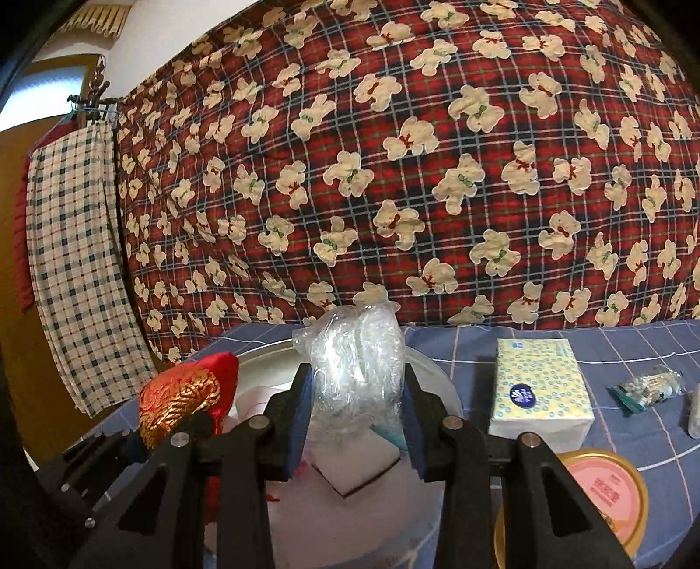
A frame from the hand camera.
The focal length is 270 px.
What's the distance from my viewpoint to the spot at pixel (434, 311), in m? 0.413 m
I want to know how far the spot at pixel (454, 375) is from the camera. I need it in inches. 12.0 in
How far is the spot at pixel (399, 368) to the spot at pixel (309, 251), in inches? 13.7 in
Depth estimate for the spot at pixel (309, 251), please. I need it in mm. 428 mm
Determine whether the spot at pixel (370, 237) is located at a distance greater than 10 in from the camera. yes
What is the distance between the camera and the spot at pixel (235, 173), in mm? 420 mm
